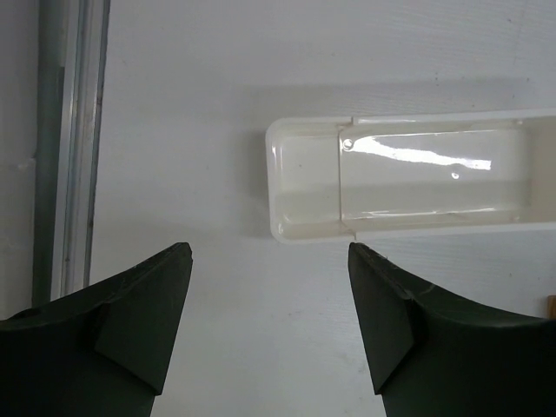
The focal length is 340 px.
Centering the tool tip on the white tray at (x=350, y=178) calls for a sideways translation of 7.3cm right.
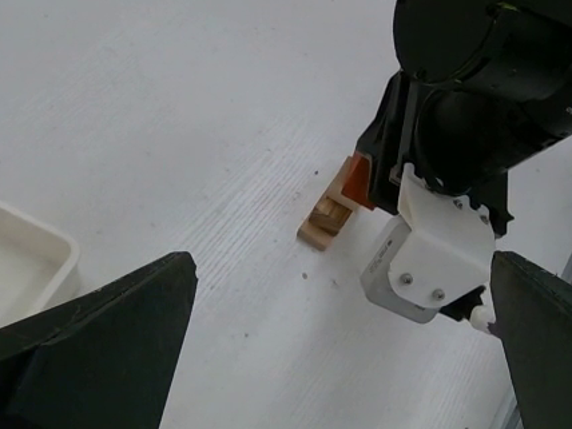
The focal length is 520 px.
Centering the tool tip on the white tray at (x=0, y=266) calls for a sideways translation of 26.9cm left.
